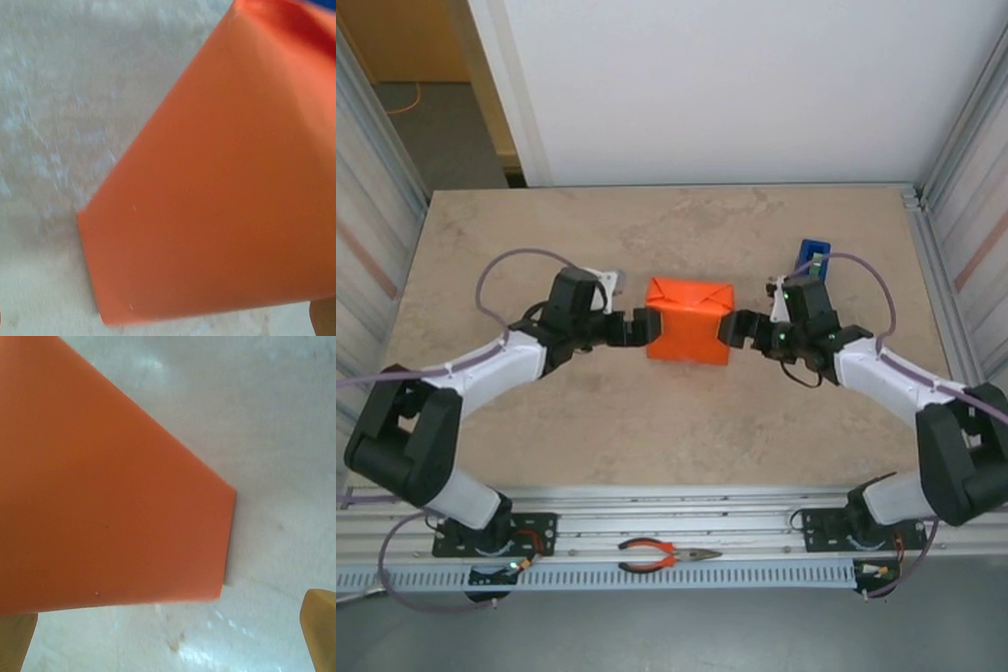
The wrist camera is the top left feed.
By my estimate, the paper at [256, 177] is 0.077 m from the camera.
The left/right displacement of the paper at [256, 177] relative to the tool tip is 0.026 m to the right.
